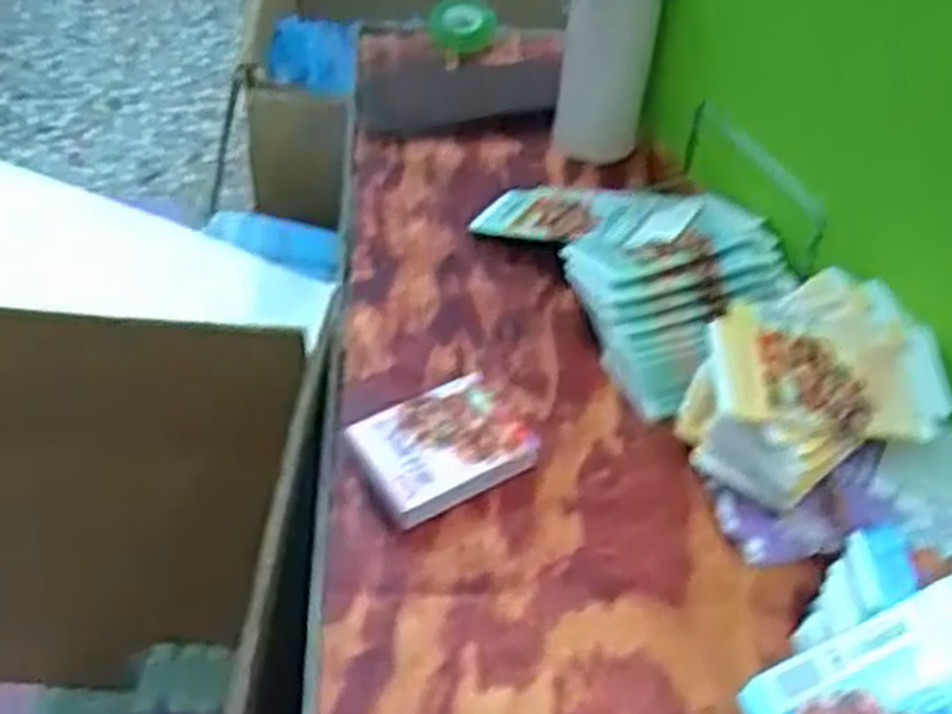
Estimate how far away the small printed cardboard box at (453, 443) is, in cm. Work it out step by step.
Endpoints: (370, 489), (519, 415)
Real size ≈ 9.7 cm
Apparent size = sqrt((519 - 370)^2 + (489 - 415)^2) = 166 px
Focal length ≈ 1100 px
Depth = focal length * real size / apparent size = 1100 * 9.7 / 166 = 64.3 cm
